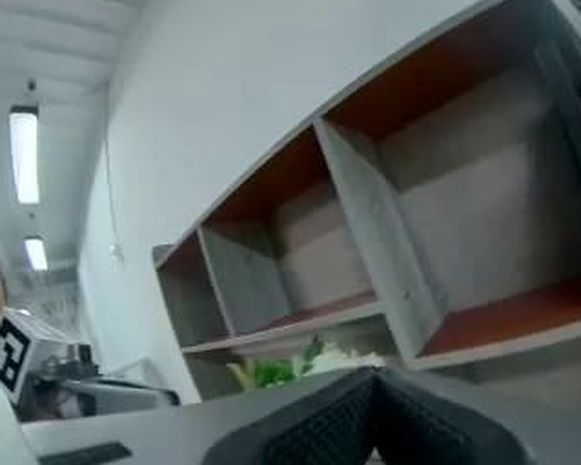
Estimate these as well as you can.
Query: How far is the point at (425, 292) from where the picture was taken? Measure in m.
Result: 0.30 metres.
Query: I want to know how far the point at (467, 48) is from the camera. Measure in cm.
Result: 20 centimetres.
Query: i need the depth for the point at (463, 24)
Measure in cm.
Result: 17 centimetres.
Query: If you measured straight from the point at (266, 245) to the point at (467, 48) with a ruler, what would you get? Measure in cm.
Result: 48 centimetres.
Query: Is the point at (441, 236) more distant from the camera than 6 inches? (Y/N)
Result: Y.
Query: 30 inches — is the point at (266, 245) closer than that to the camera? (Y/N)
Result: Y.
